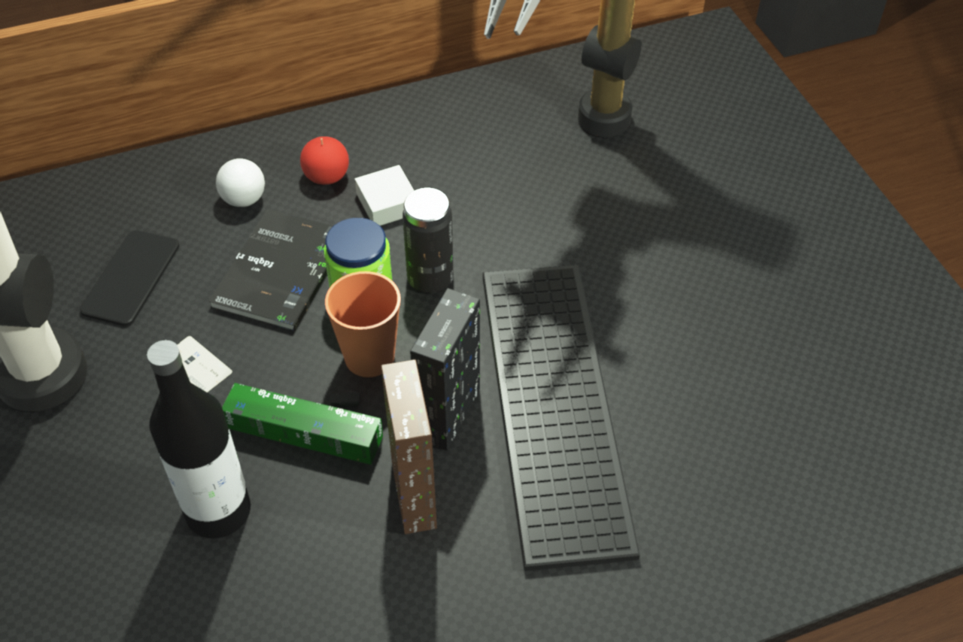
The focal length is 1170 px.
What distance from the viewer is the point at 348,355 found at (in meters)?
1.446

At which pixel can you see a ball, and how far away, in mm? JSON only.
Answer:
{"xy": [240, 183], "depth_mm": 1612}

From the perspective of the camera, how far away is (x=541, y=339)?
149.4 cm

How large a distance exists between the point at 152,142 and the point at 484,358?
2.342 feet

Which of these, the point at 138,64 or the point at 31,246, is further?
the point at 138,64

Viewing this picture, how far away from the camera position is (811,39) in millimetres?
3106

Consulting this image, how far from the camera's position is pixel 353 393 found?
1.450 meters

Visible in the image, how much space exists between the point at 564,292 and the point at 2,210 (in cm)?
80.1

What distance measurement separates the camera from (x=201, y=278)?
157.8 centimetres

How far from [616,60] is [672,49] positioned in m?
0.275

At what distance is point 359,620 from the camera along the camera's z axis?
1.274m

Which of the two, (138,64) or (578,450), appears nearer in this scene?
(578,450)

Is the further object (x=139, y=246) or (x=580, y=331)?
(x=139, y=246)

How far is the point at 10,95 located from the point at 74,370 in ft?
1.638

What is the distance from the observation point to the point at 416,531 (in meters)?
1.340

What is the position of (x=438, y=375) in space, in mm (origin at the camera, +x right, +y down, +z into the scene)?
(-47, 60, 1293)

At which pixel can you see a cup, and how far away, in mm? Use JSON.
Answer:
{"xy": [365, 309], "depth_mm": 1475}

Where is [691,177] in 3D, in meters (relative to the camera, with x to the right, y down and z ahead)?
(0.303, -0.209, 1.701)

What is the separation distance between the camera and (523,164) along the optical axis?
171.7cm
